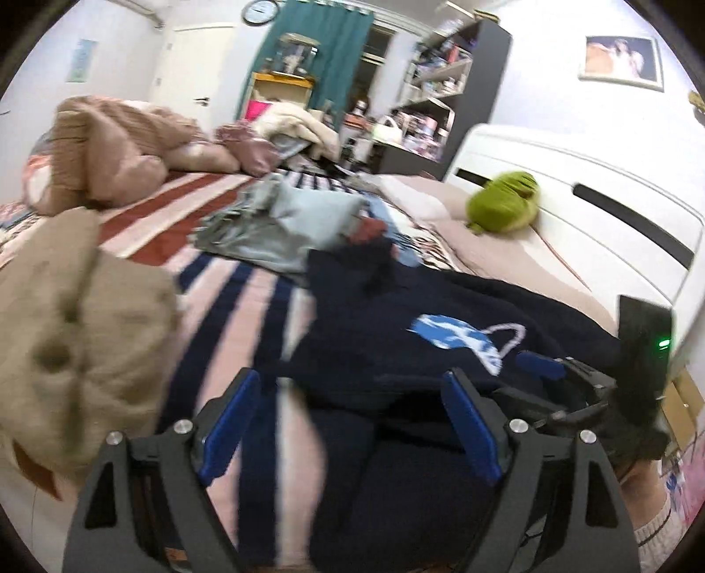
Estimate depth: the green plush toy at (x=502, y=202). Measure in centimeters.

69.9 cm.

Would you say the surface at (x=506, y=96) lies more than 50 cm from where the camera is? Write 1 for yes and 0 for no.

1

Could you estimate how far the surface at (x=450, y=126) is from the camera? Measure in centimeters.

132.6 cm.

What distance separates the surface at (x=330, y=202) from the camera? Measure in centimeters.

38.7 cm.

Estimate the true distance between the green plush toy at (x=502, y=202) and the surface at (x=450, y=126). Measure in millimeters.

989 mm.

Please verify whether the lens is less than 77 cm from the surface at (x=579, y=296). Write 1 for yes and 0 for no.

1

